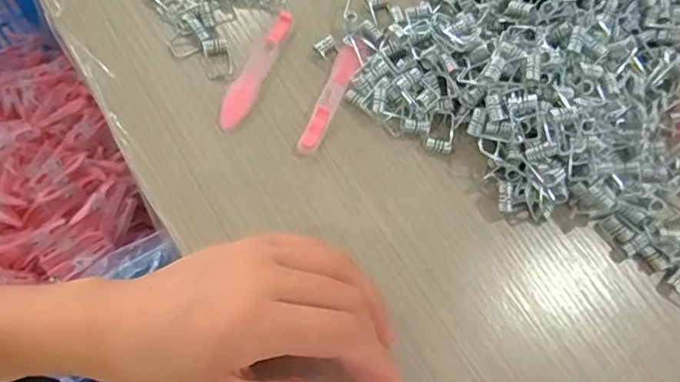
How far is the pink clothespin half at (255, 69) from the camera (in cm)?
31.5
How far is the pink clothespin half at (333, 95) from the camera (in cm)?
30.9
